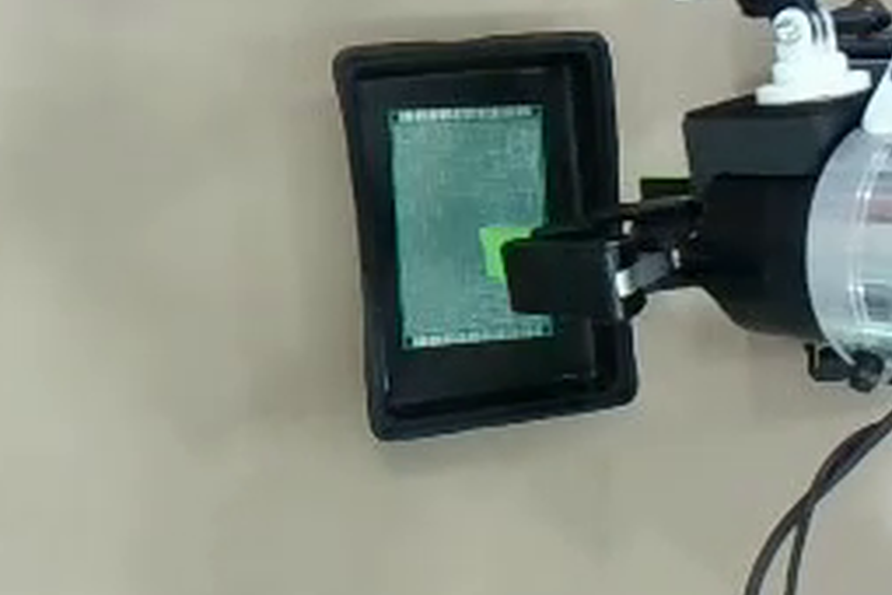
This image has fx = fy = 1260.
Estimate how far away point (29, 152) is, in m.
0.571
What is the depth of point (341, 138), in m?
0.613
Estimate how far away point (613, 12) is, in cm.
64.1
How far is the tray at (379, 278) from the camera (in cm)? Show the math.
Physical span ≈ 18.9 cm
Edges: (469, 38), (508, 421)
Span in pixels = √((508 - 469)² + (421 - 38)²) = 385 px
Depth = focal length × physical span / span in pixels = 1260 × 18.9 / 385 = 61.9 cm
